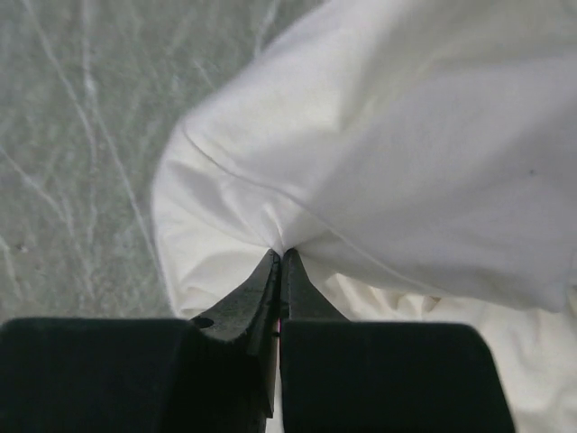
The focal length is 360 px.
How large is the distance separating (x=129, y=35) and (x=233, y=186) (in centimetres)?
20.4

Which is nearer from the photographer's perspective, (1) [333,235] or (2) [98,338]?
(2) [98,338]

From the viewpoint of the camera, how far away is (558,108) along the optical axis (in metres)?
0.156

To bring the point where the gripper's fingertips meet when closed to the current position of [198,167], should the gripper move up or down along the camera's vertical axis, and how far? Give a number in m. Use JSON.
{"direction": "up", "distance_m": 0.043}

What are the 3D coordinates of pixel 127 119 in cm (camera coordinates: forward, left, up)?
(30.5, 14.6, 8.3)

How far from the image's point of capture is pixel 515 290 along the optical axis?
166mm

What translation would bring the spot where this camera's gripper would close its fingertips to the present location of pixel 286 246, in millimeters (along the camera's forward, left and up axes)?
(2, -1, 5)

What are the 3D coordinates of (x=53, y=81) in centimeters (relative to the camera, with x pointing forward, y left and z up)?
(34.1, 23.6, 12.9)

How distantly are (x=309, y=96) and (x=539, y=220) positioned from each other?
0.121 m

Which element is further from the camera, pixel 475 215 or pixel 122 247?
pixel 122 247

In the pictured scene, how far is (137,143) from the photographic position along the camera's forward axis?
305 mm

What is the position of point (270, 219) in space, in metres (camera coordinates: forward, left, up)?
(0.164, 0.012, -0.002)

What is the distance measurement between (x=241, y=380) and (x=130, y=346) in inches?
0.99

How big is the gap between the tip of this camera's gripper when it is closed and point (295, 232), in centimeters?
1.4

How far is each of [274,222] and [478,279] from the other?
101 millimetres

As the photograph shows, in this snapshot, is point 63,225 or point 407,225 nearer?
point 407,225

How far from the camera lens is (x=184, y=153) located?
182 millimetres

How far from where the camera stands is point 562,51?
15.8 centimetres

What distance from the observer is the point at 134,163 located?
12.22 inches

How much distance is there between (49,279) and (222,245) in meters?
0.333

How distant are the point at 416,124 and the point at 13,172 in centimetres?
44.6

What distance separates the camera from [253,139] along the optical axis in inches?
6.69

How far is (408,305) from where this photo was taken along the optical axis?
0.195 meters

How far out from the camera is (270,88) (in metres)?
0.164

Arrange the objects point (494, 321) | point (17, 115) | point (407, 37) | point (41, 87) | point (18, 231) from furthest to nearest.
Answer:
1. point (18, 231)
2. point (17, 115)
3. point (41, 87)
4. point (494, 321)
5. point (407, 37)

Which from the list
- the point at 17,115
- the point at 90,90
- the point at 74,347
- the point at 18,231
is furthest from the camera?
the point at 18,231

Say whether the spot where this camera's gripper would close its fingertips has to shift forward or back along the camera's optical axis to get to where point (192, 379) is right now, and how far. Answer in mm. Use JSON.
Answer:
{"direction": "back", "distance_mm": 113}
